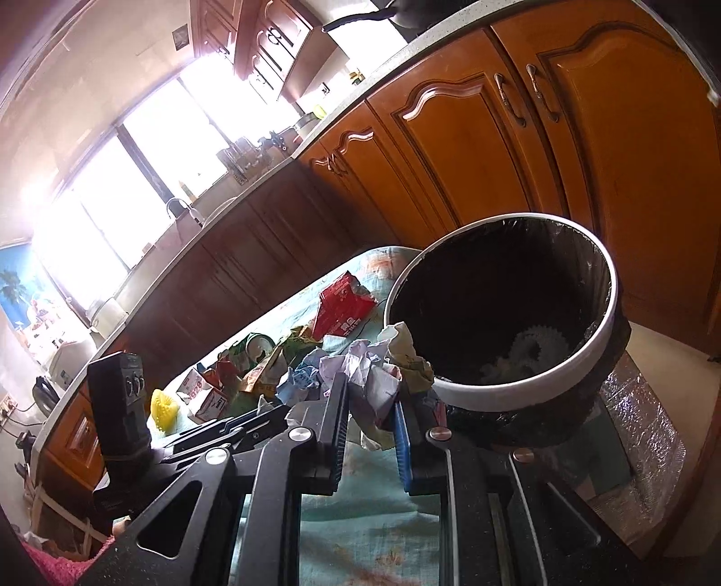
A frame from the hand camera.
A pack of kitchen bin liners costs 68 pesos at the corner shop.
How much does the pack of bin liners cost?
68 pesos
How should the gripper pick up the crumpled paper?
Squeeze it gently between both jaws so it doesn't tear or slip out.
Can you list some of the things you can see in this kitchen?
Trash bin, crumpled paper, cabinets, windows, gripper
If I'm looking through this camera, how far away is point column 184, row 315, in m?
1.388 meters
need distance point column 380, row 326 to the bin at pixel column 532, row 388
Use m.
0.180 meters
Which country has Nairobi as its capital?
Kenya
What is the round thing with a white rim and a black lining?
A trash bin with a liner
